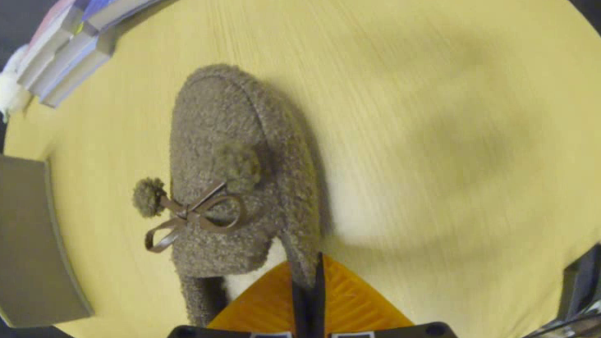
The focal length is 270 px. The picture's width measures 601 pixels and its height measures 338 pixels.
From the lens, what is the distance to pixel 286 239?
0.421ft

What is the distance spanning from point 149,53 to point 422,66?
0.960 feet

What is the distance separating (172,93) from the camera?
232 millimetres

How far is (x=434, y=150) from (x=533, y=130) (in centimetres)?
10.0

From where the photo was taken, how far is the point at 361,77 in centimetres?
19.6

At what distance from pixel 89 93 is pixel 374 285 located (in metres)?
0.415

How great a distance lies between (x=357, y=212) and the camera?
0.587 feet

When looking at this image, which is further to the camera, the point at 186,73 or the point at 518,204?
the point at 186,73

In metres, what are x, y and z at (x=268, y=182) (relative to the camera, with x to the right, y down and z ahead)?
(-0.016, 0.008, 0.132)

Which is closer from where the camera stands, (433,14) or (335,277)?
(335,277)

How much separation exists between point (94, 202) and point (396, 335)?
309 millimetres

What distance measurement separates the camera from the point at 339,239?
178 millimetres

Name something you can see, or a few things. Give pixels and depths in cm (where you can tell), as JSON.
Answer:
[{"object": "shoe", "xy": [240, 175]}, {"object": "flat grey panel", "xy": [14, 236]}, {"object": "table", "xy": [437, 101], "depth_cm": 18.1}]

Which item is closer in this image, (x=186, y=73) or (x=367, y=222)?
(x=367, y=222)

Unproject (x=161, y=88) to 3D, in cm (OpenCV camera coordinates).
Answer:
(-14.2, -9.2, 23.6)

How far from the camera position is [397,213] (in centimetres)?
17.4

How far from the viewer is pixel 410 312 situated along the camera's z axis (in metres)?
0.157

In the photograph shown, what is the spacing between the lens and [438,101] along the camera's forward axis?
0.595 ft
